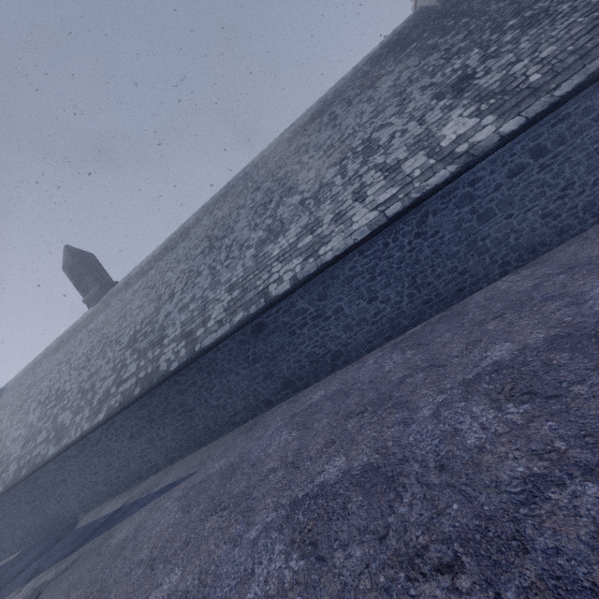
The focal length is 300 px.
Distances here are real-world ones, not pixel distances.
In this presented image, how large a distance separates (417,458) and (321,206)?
7.64 meters

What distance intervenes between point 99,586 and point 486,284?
36.6 ft

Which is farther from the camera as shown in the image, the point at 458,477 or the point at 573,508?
the point at 458,477

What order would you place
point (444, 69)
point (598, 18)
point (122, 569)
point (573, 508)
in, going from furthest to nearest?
point (444, 69), point (598, 18), point (122, 569), point (573, 508)

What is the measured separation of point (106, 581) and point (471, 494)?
25.5 feet

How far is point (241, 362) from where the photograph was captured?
972 centimetres

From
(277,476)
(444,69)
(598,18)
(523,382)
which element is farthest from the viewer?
(444,69)

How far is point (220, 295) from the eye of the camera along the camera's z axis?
10.6m

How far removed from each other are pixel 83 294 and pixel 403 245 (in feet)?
64.2

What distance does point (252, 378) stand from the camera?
32.0ft

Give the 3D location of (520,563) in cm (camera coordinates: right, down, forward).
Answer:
(174, 208, 235)

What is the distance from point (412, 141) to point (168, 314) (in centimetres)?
1068

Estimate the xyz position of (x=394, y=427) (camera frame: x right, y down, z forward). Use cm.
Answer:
(155, 209, 489)

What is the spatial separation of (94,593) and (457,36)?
1752 cm

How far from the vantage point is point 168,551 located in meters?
5.83

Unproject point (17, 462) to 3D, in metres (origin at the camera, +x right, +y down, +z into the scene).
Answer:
(-13.28, 7.69, 14.09)

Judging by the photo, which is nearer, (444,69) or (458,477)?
(458,477)

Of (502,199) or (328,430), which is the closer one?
(328,430)

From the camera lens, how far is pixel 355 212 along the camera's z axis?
855 centimetres

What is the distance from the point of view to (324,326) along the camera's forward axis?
8.85m

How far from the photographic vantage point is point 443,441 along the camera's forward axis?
3.97m

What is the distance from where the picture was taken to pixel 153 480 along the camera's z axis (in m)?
10.9

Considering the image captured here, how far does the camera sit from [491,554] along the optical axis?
2.53 meters
